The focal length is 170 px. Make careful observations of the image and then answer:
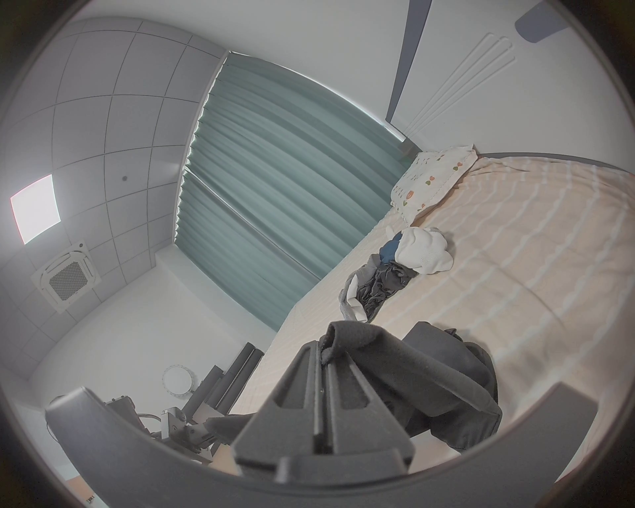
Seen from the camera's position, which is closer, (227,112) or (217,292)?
(227,112)

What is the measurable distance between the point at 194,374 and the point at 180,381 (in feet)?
0.827

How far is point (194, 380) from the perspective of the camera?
1.942 m

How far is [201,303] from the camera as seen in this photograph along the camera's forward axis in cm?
256.3

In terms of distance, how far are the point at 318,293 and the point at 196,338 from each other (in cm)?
254.7

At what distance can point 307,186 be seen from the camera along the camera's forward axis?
1685 millimetres

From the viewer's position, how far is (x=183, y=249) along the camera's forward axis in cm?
283.3

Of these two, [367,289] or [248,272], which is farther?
[248,272]

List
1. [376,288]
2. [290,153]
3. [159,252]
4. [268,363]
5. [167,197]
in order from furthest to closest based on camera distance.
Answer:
[159,252], [167,197], [290,153], [268,363], [376,288]

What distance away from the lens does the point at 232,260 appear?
8.214 feet

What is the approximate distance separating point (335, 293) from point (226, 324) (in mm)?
2455

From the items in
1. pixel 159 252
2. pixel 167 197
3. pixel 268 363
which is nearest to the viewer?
pixel 268 363

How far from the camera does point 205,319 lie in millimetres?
2654

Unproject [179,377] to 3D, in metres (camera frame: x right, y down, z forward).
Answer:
(-2.122, 1.908, 1.829)

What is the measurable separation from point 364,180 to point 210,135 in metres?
1.968

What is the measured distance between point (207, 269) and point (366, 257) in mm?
2953

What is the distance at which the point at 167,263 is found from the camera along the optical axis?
8.290ft

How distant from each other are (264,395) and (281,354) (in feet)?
1.045

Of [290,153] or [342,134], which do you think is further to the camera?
[290,153]

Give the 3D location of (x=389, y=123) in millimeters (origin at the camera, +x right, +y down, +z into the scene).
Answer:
(506, -910, 958)

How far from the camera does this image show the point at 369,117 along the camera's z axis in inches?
48.77

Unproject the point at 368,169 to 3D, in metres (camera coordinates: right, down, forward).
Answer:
(0.481, -0.792, 1.466)

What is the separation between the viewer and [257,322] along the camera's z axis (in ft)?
9.642
